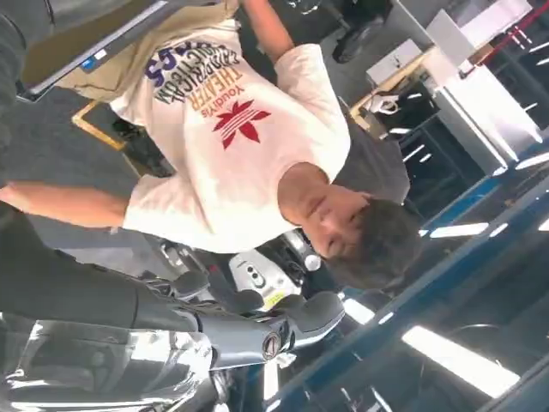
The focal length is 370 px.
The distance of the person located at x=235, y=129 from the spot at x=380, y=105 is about 209 centimetres.
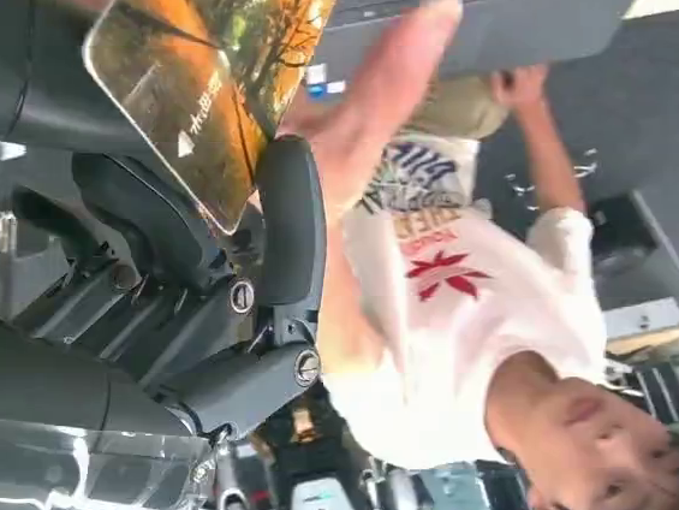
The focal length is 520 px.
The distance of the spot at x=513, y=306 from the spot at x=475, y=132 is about 31 centimetres.
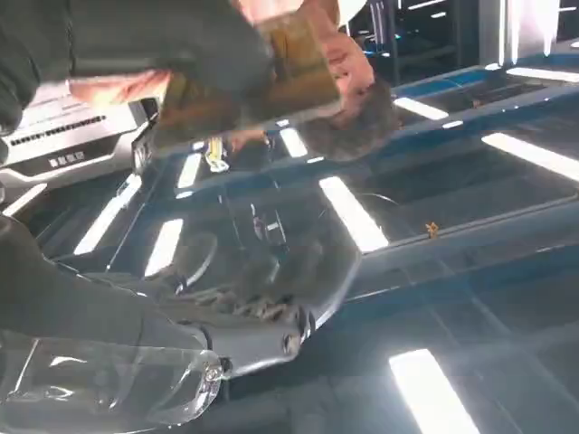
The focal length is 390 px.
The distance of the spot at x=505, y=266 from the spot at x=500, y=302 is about 21 centimetres.
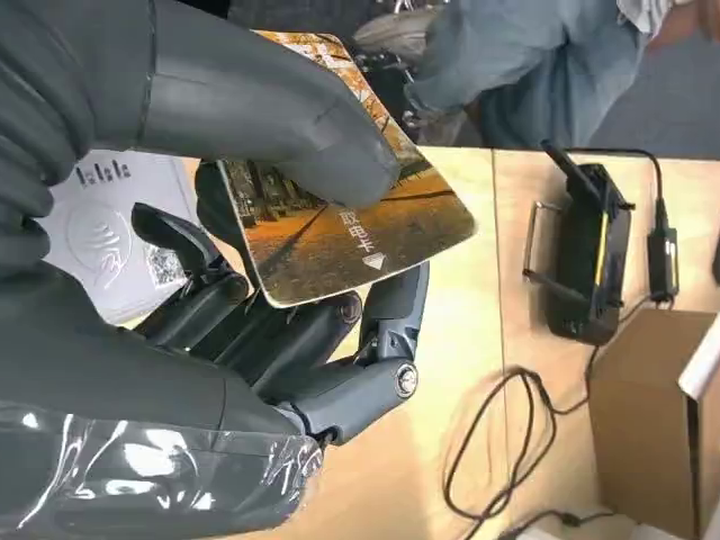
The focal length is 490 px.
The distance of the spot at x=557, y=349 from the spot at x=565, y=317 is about 9 centimetres.
